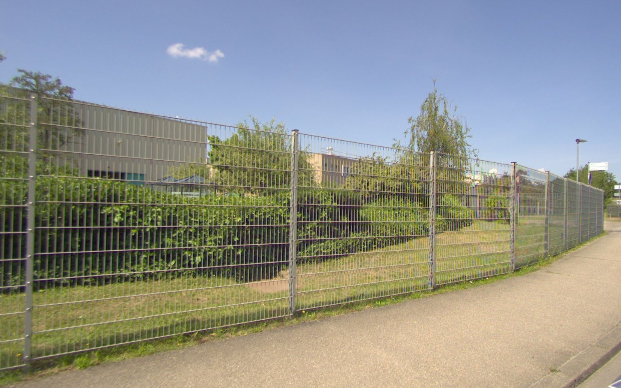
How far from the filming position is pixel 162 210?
18.9ft

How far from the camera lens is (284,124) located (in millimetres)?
13926

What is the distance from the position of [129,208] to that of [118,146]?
1775 inches

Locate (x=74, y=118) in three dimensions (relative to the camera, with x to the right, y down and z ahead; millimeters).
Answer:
(-22621, -6946, 36536)

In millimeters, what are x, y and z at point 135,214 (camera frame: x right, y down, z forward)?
(-2559, 283, 5536)

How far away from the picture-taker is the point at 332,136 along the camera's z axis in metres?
4.63

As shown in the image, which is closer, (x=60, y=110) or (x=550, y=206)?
(x=550, y=206)

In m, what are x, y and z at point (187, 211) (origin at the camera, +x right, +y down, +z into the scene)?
(-1.97, 0.28, 6.05)

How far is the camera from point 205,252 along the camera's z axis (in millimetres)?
5891

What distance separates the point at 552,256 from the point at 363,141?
697cm

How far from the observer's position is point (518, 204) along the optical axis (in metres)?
7.20

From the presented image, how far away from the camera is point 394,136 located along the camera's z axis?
25.2 m

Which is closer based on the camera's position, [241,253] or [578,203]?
[241,253]

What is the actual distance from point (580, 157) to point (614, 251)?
13.3 meters

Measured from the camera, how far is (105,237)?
220 inches

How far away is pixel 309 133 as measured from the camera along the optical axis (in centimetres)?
445

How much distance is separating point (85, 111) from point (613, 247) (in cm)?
4798

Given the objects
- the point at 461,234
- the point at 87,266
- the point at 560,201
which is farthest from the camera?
the point at 461,234

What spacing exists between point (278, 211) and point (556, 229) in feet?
23.8

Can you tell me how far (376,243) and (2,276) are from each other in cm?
632

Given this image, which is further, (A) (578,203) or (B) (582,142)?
(B) (582,142)

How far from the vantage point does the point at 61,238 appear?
4.92 metres

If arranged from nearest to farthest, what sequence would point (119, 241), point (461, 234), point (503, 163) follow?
point (119, 241), point (503, 163), point (461, 234)
